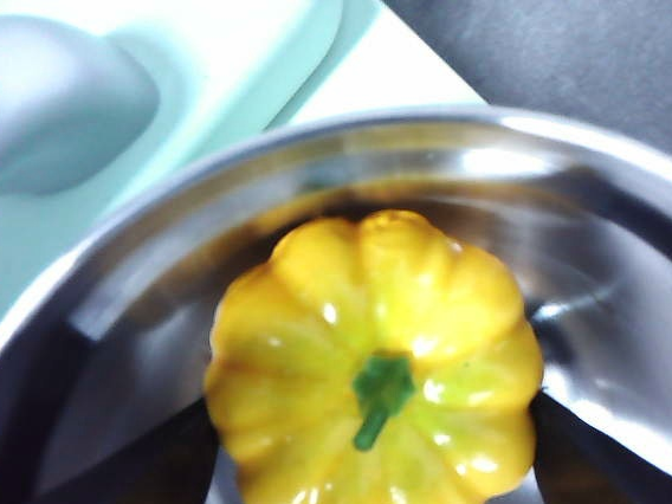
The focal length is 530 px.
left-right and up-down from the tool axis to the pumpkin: right 1 mm; up 20 mm
